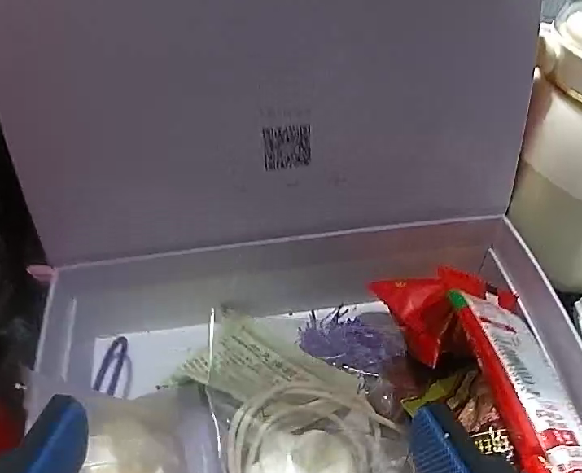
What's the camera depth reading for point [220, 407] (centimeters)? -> around 19.3 cm
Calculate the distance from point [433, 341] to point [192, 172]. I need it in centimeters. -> around 12.5 cm
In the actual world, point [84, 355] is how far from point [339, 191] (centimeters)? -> around 14.1 cm
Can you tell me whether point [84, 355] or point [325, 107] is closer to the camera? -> point [325, 107]
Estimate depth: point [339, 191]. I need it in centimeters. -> around 21.3 cm
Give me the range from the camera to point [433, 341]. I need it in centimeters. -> around 20.9 cm
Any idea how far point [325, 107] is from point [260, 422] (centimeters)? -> around 12.3 cm
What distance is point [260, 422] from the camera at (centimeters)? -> around 18.0 cm
